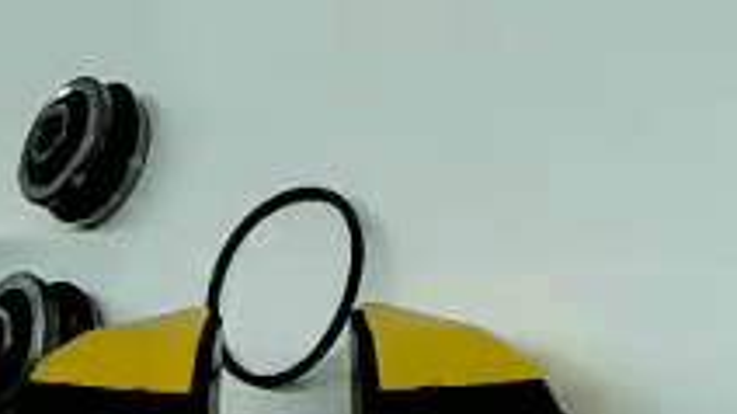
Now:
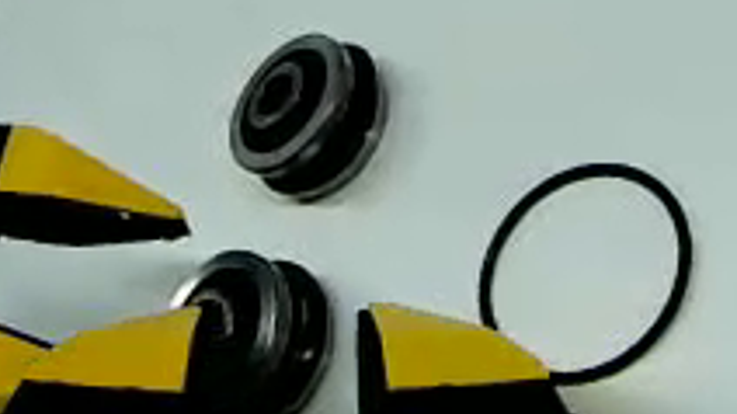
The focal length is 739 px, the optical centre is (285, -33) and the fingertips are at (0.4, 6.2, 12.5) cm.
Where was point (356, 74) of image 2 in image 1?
[114, 111]
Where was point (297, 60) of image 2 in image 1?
[67, 102]
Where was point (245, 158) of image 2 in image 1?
[28, 190]
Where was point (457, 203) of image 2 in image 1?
[202, 225]
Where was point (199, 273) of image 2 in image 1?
out of view
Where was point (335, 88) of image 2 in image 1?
[95, 124]
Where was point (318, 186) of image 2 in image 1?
[93, 212]
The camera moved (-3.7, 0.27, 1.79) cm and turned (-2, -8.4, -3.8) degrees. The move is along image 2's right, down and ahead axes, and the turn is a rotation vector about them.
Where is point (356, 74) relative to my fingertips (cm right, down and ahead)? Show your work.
In image 1: (114, 111)
Lens distortion: small
Without the rotation = (114, 111) rotated by (2, 8.4, 3.8) degrees = (218, 74)
Shift in x = 218 − 356 = -138 px
Pixels from centre = 218 − 285 = -67 px
Depth = (focal length × move right − pixels from centre × move ahead) / shift = (739 × (-3.7) − (-67) × 1.79) / (-138) = (-2734.3 − (-119.93)) / (-138) = -2614.37 / (-138) = 18.9 cm
Right of the camera = (x − centre x) × depth / focal length = (356 − 285) × 18.9 / 739 = 1.8 cm
Down from the camera = (y − centre y) × depth / focal length = (74 − (-33)) × 18.9 / 739 = 2.7 cm
Offset = (right, down, depth) − fingertips = (1.8, 2.7, 18.9) − (0.4, 6.2, 12.5) = (1.4, -3.5, 6.4) cm
Between the fingers? no
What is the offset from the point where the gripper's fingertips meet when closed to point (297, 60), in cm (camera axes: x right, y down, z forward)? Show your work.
In image 1: (67, 102)
Lens distortion: small
Without the rotation = (67, 102) rotated by (2, 8.4, 3.8) degrees = (174, 61)
Shift in x = 174 − 297 = -123 px
Pixels from centre = 174 − 285 = -111 px
Depth = (focal length × move right − pixels from centre × move ahead) / shift = (739 × (-3.7) − (-111) × 1.79) / (-123) = (-2734.3 − (-198.69)) / (-123) = -2535.61 / (-123) = 20.6 cm
Right of the camera = (x − centre x) × depth / focal length = (297 − 285) × 20.6 / 739 = 0.3 cm
Down from the camera = (y − centre y) × depth / focal length = (60 − (-33)) × 20.6 / 739 = 2.6 cm
Offset = (right, down, depth) − fingertips = (0.3, 2.6, 20.6) − (0.4, 6.2, 12.5) = (-0.1, -3.6, 8.1) cm
Between the fingers? no
